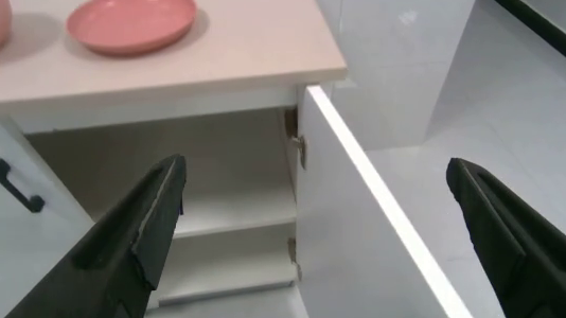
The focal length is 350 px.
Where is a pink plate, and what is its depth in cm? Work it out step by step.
Position in the image: (130, 21)
Opposite edges: (69, 32), (195, 11)
Apparent span = √((195 - 69)² + (32 - 11)²) = 128 px
True span ≈ 16.4 cm
Distance = focal length · true span / apparent span = 350 · 16.4 / 128 = 44.8 cm
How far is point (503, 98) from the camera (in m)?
1.514
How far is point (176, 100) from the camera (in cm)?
44.0
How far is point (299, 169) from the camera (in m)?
0.588
